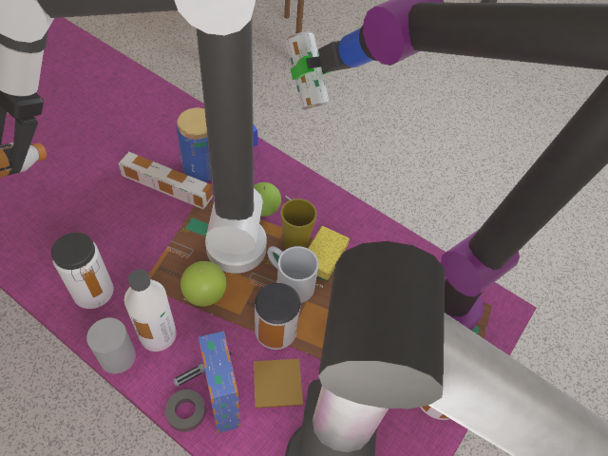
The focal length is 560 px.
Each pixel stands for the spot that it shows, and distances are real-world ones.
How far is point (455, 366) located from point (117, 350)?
23.35 inches

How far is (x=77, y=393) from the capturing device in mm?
1744

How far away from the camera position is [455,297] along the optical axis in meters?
0.940

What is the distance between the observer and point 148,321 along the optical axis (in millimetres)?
856

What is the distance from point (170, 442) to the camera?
5.514ft

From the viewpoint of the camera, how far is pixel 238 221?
3.101ft

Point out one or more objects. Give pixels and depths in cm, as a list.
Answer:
- jar [194,143]: 106.8 cm
- can [312,81]: 101.3 cm
- cup [297,217]: 106.4 cm
- bottle [29,159]: 92.8 cm

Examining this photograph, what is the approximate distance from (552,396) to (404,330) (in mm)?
168

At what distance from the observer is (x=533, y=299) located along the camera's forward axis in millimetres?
2058

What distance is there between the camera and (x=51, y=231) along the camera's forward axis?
1.073 meters

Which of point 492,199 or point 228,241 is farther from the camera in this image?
point 492,199

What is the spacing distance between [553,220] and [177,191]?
1728 mm

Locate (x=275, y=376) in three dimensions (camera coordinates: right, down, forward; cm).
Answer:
(-4.8, 24.8, 93.1)

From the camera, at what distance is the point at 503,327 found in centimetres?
102.2

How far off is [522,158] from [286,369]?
191.4 cm

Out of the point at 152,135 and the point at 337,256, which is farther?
the point at 152,135

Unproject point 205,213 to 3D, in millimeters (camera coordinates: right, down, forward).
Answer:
(-198, -30, 1121)

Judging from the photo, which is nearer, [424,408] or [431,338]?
[431,338]
